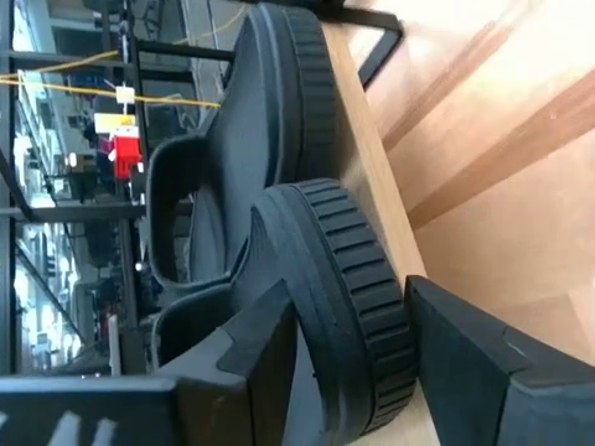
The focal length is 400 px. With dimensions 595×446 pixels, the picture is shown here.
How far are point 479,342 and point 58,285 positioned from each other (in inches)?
151.67

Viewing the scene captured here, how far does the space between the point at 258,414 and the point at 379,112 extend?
180 millimetres

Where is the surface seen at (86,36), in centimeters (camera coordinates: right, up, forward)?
(-180.4, 159.5, 350.6)

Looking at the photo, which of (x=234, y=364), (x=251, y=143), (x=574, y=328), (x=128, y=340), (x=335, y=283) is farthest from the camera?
(x=128, y=340)

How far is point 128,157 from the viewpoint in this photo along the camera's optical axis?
2.268 m

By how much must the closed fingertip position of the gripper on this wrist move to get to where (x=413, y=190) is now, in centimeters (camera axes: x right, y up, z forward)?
(4.0, 3.5, 8.2)

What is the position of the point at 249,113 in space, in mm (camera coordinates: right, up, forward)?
(-21, 48, 177)

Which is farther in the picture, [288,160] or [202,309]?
[202,309]

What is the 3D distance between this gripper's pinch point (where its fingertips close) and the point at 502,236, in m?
0.075

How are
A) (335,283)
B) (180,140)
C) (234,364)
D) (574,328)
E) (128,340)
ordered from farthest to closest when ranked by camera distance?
(128,340), (180,140), (574,328), (335,283), (234,364)

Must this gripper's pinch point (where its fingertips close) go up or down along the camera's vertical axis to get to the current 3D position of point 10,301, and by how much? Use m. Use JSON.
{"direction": "down", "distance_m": 0.578}

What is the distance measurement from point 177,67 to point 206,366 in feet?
13.547

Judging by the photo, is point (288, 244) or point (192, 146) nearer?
point (288, 244)

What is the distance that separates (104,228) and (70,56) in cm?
144.8

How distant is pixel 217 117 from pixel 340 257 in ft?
0.522

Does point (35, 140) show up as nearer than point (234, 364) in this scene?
No

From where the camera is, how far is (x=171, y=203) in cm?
24.5

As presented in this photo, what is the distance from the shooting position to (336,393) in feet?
0.291

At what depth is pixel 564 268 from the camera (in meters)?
0.128

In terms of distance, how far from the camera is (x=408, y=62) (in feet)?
0.623

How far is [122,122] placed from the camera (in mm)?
2335

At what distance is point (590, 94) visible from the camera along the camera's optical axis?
0.388 ft

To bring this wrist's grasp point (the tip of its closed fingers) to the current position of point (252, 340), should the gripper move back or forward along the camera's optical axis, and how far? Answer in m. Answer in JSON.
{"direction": "back", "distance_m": 0.039}

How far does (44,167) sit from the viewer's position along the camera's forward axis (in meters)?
3.260

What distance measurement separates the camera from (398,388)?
90 mm

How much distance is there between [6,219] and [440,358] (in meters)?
3.867

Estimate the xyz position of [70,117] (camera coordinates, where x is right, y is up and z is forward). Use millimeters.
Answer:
(-1863, 870, 3374)
